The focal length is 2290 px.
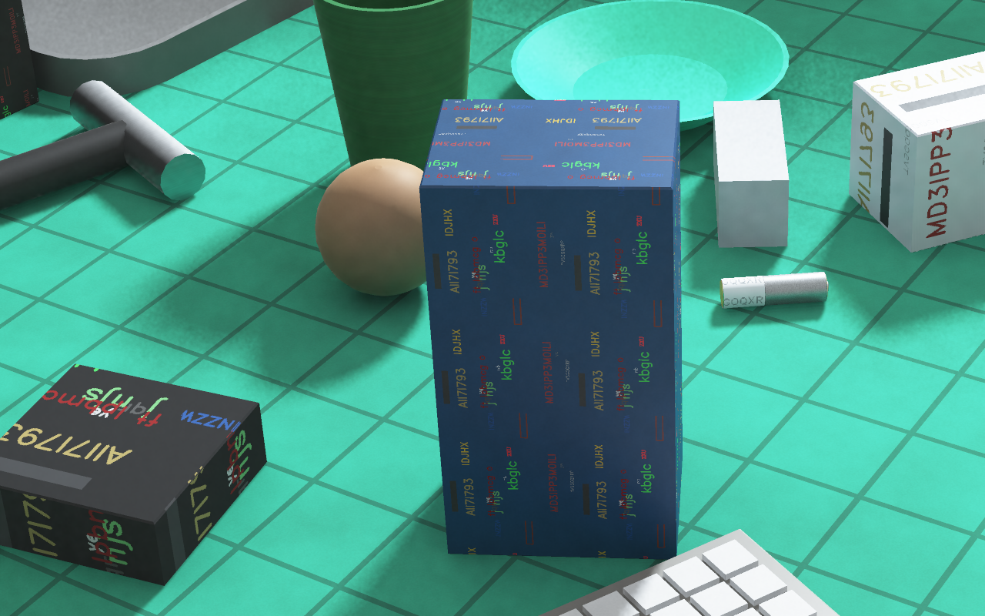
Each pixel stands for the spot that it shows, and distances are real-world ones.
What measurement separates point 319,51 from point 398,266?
0.997 ft

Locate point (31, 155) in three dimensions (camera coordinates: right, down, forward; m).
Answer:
(-0.244, -0.081, 1.211)

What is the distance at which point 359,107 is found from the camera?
1.176 m

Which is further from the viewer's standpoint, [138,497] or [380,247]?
[380,247]

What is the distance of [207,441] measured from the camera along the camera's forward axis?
3.184ft

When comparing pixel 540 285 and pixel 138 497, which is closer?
pixel 540 285

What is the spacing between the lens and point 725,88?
1.281 m

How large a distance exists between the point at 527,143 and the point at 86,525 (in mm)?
245

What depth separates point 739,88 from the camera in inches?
50.05

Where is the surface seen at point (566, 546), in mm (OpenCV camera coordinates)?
(31, 98, 942)

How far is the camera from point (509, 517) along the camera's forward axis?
93.7 cm

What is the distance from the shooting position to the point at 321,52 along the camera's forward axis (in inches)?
53.32

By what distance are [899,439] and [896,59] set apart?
369 millimetres

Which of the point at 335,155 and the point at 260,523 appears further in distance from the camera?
the point at 335,155

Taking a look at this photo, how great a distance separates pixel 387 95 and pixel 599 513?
0.317 m

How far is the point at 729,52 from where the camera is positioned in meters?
1.304

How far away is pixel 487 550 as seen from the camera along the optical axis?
94.8cm
